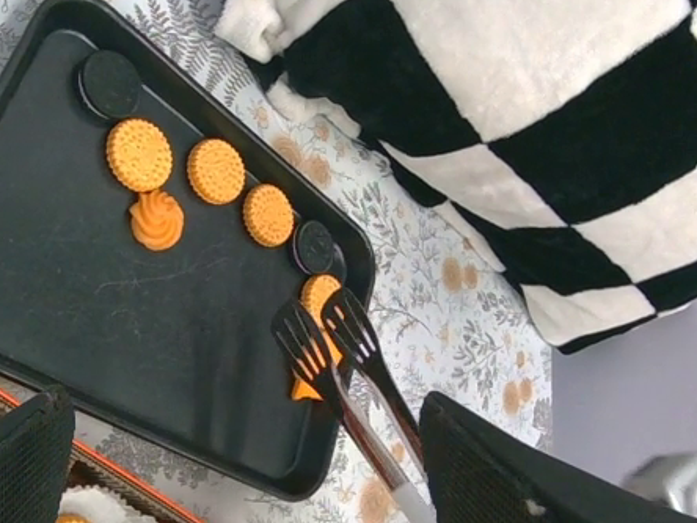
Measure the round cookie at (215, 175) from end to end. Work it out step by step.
Physical span: about 4.8 cm
Opposite edges: (215, 138), (215, 203)
Span in pixels = 203 - 138 = 65 px
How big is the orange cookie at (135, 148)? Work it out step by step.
Physical span: about 4.9 cm
Opposite edges: (122, 122), (156, 189)
Span in pixels = sqrt((156 - 122)^2 + (189 - 122)^2) = 75 px
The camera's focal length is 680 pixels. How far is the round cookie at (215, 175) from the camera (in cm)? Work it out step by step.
Distance from the camera = focal length * physical span / span in pixels = 680 * 4.8 / 65 = 50.2 cm
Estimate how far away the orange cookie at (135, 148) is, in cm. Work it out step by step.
Distance from the camera = focal length * physical span / span in pixels = 680 * 4.9 / 75 = 44.4 cm
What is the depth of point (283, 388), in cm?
54.1
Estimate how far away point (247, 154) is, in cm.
52.1
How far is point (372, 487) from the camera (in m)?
0.609
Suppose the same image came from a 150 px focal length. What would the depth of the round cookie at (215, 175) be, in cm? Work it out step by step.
Distance from the camera = focal length * physical span / span in pixels = 150 * 4.8 / 65 = 11.1 cm
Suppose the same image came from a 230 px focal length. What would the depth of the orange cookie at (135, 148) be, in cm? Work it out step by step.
Distance from the camera = focal length * physical span / span in pixels = 230 * 4.9 / 75 = 15.0 cm
